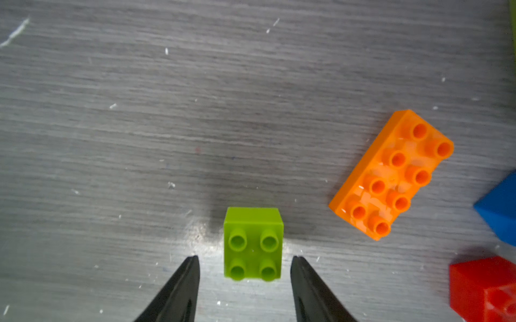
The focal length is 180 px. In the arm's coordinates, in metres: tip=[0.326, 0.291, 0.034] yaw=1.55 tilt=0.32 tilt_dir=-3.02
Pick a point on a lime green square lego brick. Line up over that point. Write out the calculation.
Lime green square lego brick: at (252, 242)
Where the gripper would land: (252, 264)
Error right in the picture ≈ 0.000 m
Error up in the picture ≈ 0.012 m
Picture right, in the arm's axes = (cos(yaw), sin(yaw)) = (cos(1.55), sin(1.55)) = (0.021, 1.000)
Picture up, in the arm's axes = (-sin(yaw), cos(yaw)) = (-1.000, 0.021)
Move = error right × picture right + error up × picture up = 0.000 × (0.021, 1.000) + 0.012 × (-1.000, 0.021) = (-0.012, 0.000) m
Goal = tip + move = (0.326, 0.291) + (-0.012, 0.000) = (0.314, 0.291) m
Distance to move = √((-0.012)² + 0.000²) = 0.012 m
Lined up to begin with (within 0.02 m)? 0.012 < 0.02, so yes
